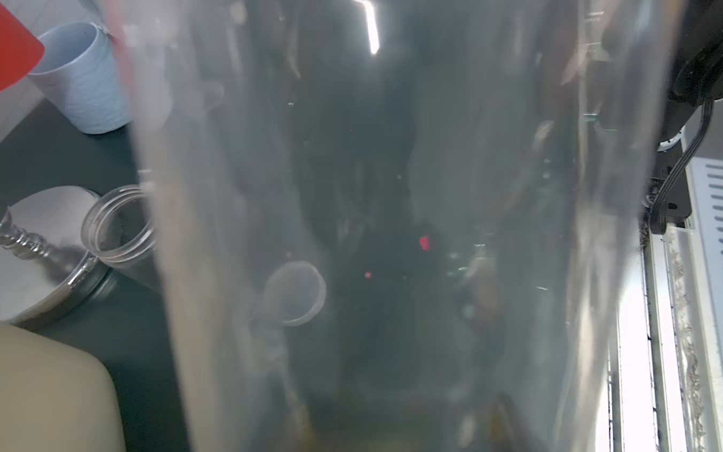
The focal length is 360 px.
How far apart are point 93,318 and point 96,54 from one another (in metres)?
0.28

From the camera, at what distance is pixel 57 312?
0.36 m

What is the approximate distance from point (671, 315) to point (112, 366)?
466 millimetres

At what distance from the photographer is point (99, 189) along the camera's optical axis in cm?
43.7

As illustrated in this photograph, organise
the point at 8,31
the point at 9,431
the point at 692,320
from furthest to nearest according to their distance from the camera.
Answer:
the point at 8,31
the point at 692,320
the point at 9,431

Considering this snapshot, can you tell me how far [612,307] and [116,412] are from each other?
0.39 m

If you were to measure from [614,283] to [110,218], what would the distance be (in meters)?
0.39

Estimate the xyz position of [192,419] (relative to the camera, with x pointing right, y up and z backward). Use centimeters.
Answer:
(-12.7, -13.9, -29.3)

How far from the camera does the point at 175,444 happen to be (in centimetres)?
29.2

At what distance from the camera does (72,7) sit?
59.0cm

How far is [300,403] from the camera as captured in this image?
27.1 cm

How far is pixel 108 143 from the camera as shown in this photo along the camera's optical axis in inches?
18.58

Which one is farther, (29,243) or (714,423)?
(29,243)

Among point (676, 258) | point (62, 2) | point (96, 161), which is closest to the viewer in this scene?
point (676, 258)

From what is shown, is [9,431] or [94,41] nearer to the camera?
[9,431]

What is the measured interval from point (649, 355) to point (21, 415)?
395 mm

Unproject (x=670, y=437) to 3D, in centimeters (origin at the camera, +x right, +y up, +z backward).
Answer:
(21.4, -13.7, -22.9)

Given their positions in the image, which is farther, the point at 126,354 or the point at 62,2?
the point at 62,2

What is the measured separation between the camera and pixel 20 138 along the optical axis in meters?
0.51

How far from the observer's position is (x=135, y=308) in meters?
0.35

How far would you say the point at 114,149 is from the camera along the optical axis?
46.5 centimetres

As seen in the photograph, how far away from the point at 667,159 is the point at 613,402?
22.0 cm

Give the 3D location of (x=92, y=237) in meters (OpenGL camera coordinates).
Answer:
(-0.178, -0.007, -0.260)
